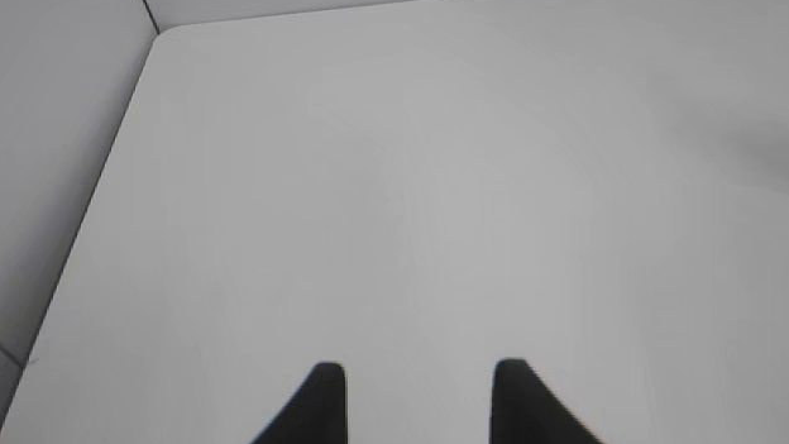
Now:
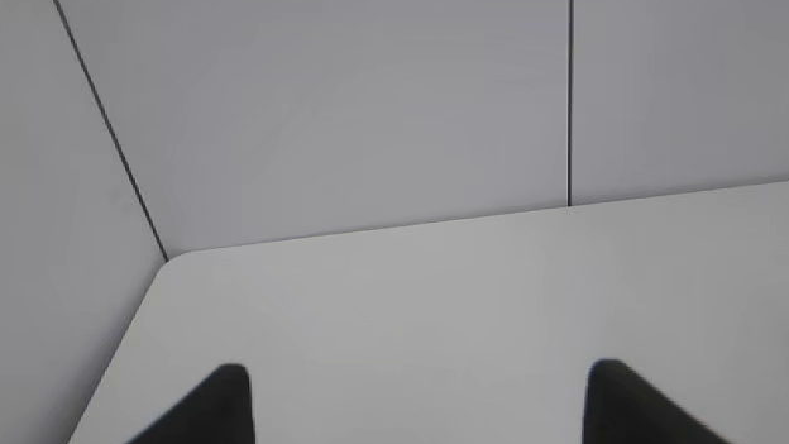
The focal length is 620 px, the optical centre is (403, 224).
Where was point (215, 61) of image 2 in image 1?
out of view
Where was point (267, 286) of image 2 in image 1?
[248, 52]
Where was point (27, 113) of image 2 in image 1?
out of view
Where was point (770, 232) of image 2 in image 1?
[664, 10]
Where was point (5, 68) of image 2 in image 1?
out of view
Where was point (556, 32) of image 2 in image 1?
out of view
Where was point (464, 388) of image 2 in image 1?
[410, 122]
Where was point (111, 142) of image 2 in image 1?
out of view
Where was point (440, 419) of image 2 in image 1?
[391, 142]
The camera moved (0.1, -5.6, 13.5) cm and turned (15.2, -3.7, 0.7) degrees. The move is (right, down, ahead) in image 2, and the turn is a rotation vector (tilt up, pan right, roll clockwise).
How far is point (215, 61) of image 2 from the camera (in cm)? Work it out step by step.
In image 1: out of view, so can't triangulate
Estimated depth ≈ 50.7 cm
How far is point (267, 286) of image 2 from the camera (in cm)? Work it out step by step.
In image 1: (248, 52)
Lens distortion: small
Corrected for the turn = (248, 52) rotated by (-15.2, 3.7, -0.7) degrees = (294, 223)
Parallax in y = 223 − 286 = -63 px
Pixels from centre = 223 − 224 = -1 px
Depth = (focal length × move down − pixels from centre × move ahead) / parallax = (620 × (-5.6) − (-1) × 13.5) / (-63) = (-3472 − (-13.5)) / (-63) = -3458.5 / (-63) = 54.9 cm
